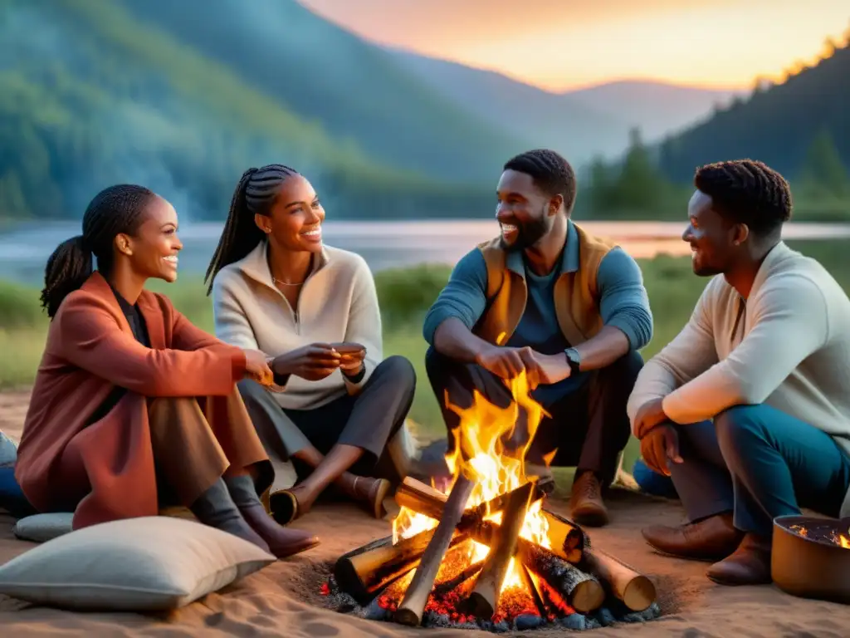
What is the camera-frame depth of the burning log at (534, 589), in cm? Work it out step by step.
Opposite edges: (520, 563), (548, 619)
True size across the line of sight ≈ 20.4 cm
Size in pixels = √((548 - 520)² + (619 - 563)²) = 63 px
Focal length ≈ 1020 px
Depth = focal length · true size / size in pixels = 1020 · 20.4 / 63 = 330.3 cm
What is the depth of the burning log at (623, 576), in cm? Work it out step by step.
Opposite edges: (583, 549), (652, 605)
True size across the line of sight ≈ 27.6 cm
Size in pixels = √((652 - 583)² + (605 - 549)²) = 89 px
Depth = focal length · true size / size in pixels = 1020 · 27.6 / 89 = 316.3 cm
